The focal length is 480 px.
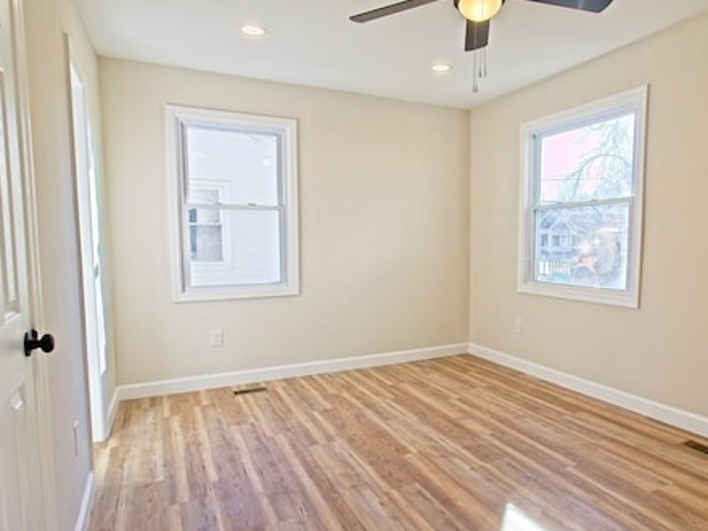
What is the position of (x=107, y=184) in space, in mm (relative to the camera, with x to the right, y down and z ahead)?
(-1759, -575, 3737)

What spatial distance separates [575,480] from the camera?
2.31 meters

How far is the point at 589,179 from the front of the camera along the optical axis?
3.64m

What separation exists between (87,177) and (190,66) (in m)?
1.34

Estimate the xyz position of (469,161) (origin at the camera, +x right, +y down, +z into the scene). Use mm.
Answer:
(1193, -1056, 4927)

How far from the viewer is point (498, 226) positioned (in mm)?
4550

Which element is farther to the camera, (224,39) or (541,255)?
(541,255)

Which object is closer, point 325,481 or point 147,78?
point 325,481

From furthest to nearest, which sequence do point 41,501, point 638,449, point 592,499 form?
point 638,449
point 592,499
point 41,501

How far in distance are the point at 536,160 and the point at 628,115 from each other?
36.8 inches

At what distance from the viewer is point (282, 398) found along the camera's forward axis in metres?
3.75

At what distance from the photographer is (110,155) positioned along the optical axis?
3750 millimetres

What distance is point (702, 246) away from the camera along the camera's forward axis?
277 cm

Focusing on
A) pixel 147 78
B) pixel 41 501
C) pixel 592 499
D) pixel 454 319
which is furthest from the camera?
pixel 454 319

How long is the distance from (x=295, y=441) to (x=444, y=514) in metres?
1.15

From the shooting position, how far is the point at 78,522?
77.9 inches

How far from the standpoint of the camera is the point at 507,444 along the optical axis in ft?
9.06

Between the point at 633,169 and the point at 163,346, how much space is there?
12.2 ft

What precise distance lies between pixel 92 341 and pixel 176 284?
0.99m

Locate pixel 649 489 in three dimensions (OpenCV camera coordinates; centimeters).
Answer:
(144, 109, 217)

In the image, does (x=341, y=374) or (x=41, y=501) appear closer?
(x=41, y=501)

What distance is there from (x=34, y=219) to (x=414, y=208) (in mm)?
3562

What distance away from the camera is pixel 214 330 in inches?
160
